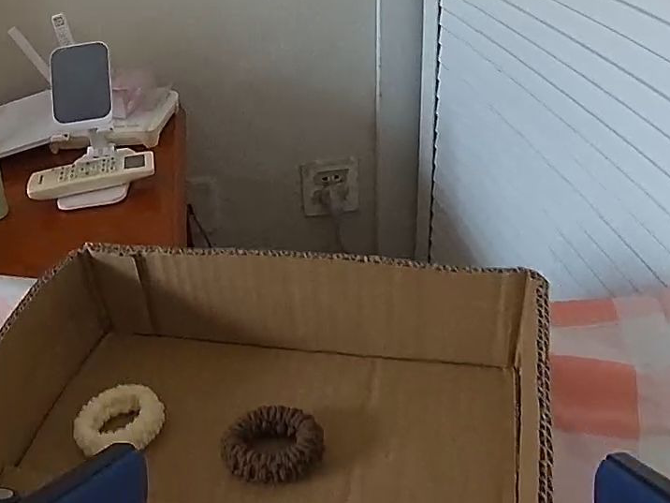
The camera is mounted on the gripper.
[request] With zero at the image's left edge, would a horizontal ruler reading at the brown scrunchie seen at x=272, y=445 exceed one at the cream scrunchie seen at x=119, y=421?
[reply] Yes.
[request] Which direction, right or left in the image, do you nudge the cream scrunchie seen at x=119, y=421 to move it farther from the brown scrunchie seen at x=272, y=445?
[reply] Left.
